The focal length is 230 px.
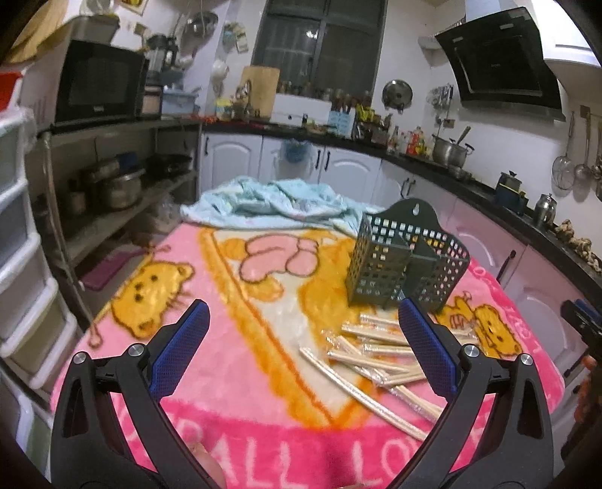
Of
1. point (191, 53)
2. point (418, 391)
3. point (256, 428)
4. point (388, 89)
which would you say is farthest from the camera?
point (388, 89)

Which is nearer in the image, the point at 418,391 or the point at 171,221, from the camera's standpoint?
the point at 418,391

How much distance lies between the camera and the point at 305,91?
5.729 ft

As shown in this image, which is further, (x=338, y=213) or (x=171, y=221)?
(x=171, y=221)

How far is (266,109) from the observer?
5.711 feet

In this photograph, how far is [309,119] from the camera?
70.83 inches

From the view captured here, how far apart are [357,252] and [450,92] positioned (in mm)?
1960

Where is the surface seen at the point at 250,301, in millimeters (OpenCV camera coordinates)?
(-68, 85, 303)

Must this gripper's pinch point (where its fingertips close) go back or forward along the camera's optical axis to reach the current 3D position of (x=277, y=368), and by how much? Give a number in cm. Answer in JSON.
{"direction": "forward", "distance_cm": 8.9}

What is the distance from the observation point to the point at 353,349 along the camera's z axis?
0.249m

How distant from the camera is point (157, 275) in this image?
30.2 cm

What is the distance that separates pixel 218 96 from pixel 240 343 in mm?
2058

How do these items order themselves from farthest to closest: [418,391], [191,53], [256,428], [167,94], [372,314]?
[191,53] → [167,94] → [372,314] → [418,391] → [256,428]

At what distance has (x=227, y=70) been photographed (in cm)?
142.5

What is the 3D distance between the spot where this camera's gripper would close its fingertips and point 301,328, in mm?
164

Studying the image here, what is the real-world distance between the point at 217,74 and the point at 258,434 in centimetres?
202.5

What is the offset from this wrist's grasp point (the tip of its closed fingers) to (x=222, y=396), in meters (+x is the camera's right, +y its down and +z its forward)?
(-0.074, 0.115, 0.045)

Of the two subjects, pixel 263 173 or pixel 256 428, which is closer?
pixel 256 428

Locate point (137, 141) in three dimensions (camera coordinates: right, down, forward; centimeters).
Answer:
(-103.4, -62.2, 110.3)

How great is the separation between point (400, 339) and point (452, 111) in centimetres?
192.9

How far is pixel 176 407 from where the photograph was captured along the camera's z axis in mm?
149

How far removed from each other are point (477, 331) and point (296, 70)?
226.0 centimetres

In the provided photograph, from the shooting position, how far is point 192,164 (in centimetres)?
139.2

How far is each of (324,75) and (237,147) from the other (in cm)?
113.0

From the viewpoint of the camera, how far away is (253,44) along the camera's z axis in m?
1.464

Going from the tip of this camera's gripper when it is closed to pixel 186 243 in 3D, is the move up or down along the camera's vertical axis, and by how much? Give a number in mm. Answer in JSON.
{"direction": "up", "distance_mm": 27}

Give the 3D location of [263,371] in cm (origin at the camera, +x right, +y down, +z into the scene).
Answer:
(-3.8, 13.8, 21.2)
